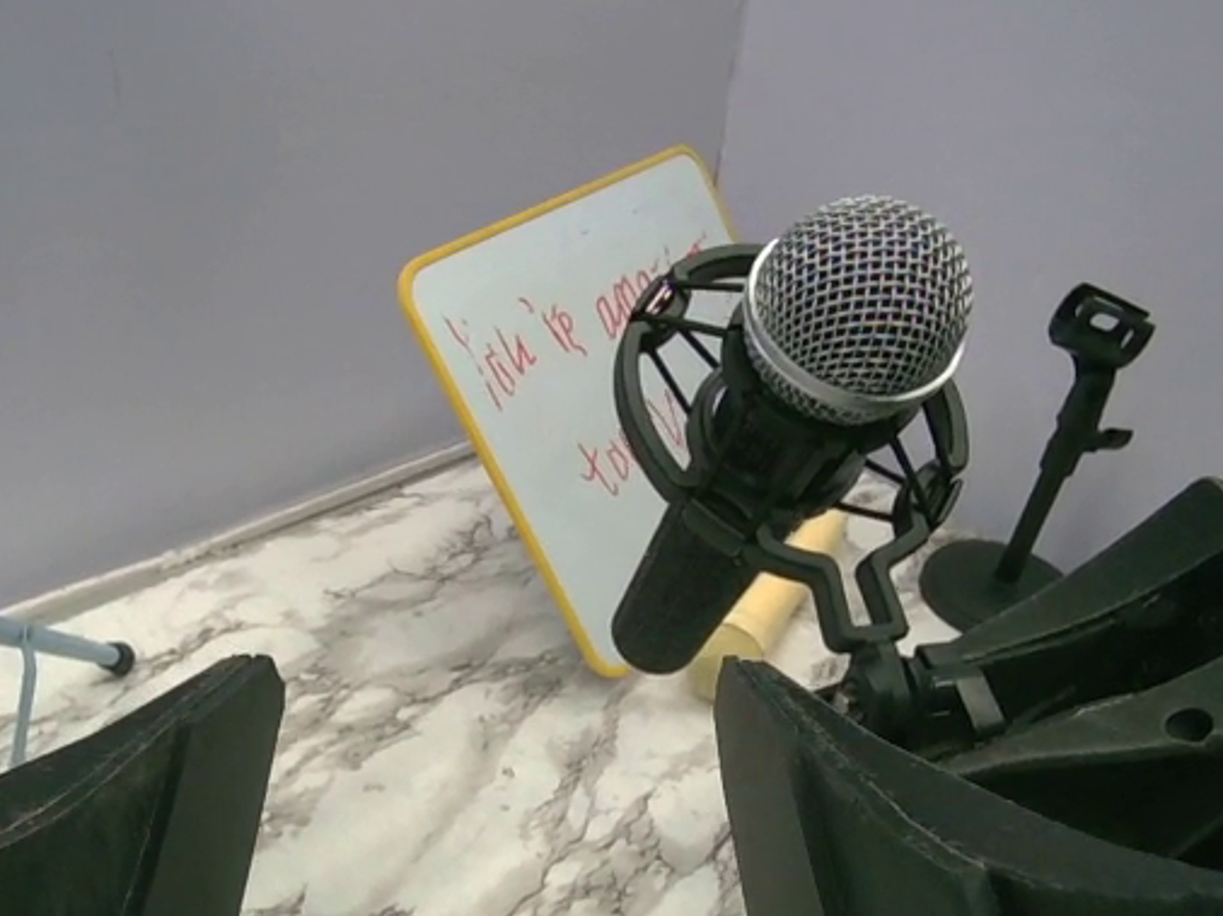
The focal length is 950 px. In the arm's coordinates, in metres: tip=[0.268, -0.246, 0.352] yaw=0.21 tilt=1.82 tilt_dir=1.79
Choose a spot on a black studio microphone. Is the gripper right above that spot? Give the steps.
Black studio microphone: at (844, 334)
Where the gripper would land: below the image
Gap right in the image ~ 0.073 m
Gap up in the image ~ 0.090 m
Image right, in the arm's axes = (cos(yaw), sin(yaw)) = (cos(0.21), sin(0.21)) = (0.978, 0.208)
Image up, in the arm's axes = (-sin(yaw), cos(yaw)) = (-0.208, 0.978)
Move = gap right * image right + gap up * image up = 0.073 * (0.978, 0.208) + 0.090 * (-0.208, 0.978) = (0.053, 0.103) m
New position = tip + move = (0.268, -0.246) + (0.053, 0.103) = (0.321, -0.143) m
Length of the move = sqrt(0.053**2 + 0.103**2) = 0.116 m
Lined up (within 0.02 m)? 0.116 >= 0.02, so no
